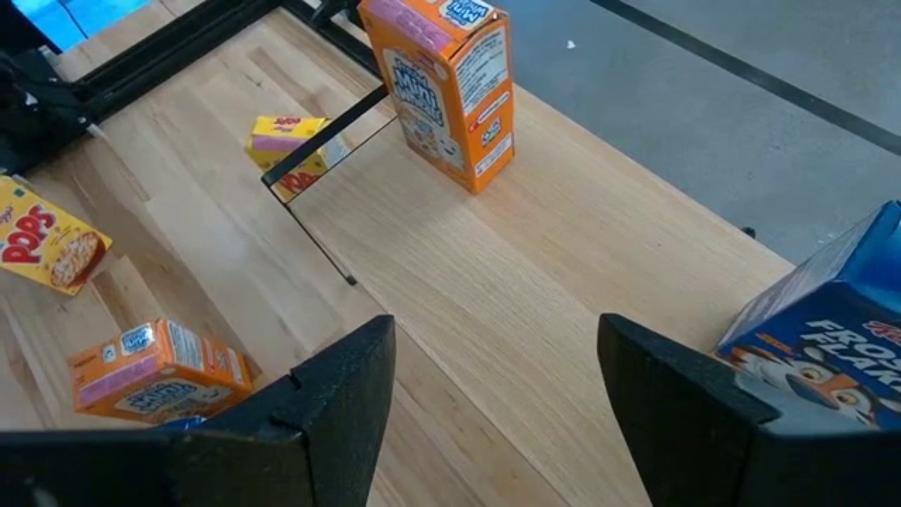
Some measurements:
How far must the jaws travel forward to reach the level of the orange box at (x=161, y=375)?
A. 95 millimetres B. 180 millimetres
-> B
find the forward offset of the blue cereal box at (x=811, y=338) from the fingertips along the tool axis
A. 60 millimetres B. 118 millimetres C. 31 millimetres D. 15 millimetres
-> A
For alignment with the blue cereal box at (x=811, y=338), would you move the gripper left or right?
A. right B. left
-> A
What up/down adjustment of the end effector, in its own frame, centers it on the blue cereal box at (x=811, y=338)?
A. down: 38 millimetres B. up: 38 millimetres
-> A
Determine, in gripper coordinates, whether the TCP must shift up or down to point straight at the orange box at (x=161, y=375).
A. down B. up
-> A
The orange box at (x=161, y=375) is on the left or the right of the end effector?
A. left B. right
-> A
